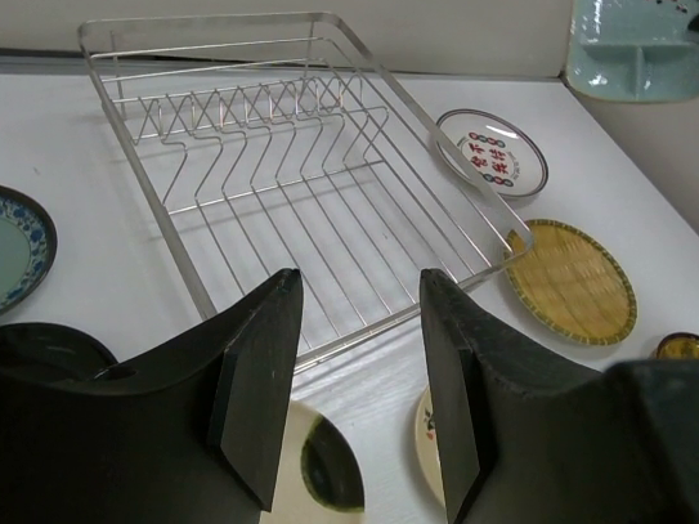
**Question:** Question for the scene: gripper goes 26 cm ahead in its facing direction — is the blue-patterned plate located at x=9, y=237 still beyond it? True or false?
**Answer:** False.

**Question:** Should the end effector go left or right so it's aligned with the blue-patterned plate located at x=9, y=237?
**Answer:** Left.

